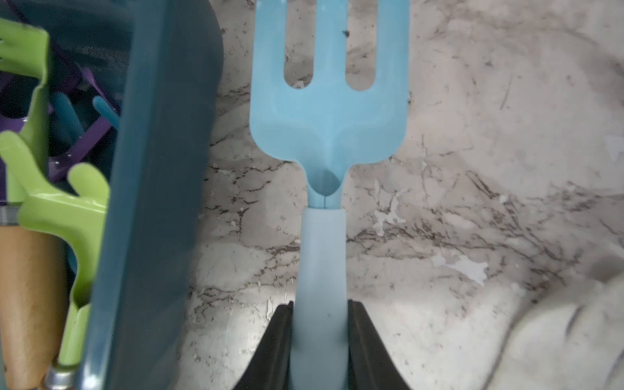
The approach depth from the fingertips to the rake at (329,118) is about 3 cm.
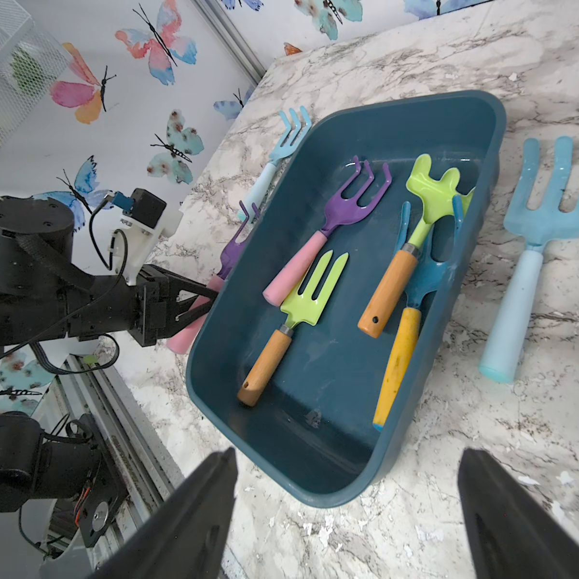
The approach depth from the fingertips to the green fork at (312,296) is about 27 cm.
